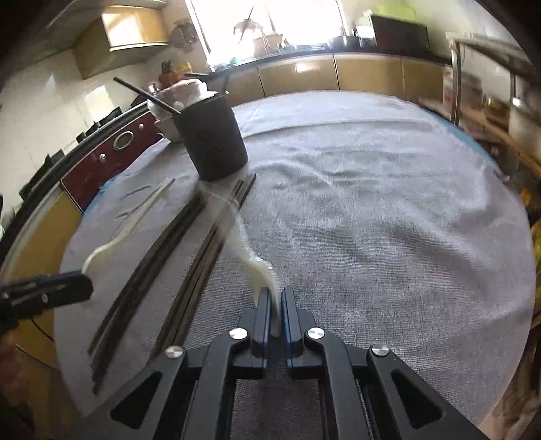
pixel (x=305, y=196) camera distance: 19.2 centimeters.
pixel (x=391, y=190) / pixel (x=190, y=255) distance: 19.7 centimeters.
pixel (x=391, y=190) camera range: 17.0 centimeters.
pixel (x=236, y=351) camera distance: 7.1 centimeters.
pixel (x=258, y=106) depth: 52.4 centimeters.
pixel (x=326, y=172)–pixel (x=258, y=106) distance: 46.0 centimeters.
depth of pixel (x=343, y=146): 24.3 centimeters.
